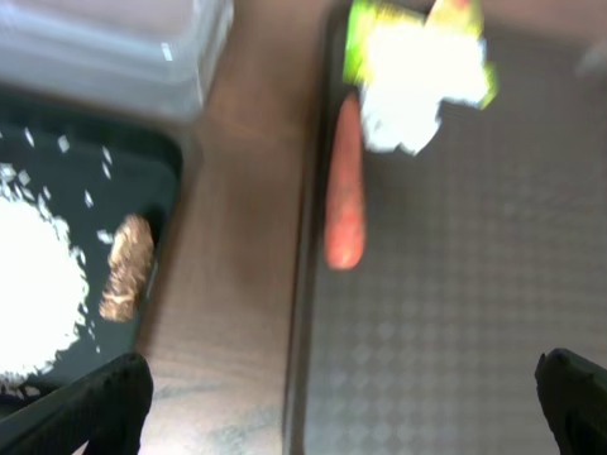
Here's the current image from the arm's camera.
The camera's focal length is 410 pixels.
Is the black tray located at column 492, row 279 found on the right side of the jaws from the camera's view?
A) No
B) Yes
B)
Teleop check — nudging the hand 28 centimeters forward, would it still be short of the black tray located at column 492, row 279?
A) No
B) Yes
A)
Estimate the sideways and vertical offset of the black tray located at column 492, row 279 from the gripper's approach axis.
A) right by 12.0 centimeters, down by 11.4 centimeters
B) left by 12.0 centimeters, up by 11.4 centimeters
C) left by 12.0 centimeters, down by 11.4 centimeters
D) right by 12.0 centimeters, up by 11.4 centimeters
A)
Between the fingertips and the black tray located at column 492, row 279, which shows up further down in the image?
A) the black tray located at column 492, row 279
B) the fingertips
B)
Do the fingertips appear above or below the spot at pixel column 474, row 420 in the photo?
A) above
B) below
A)
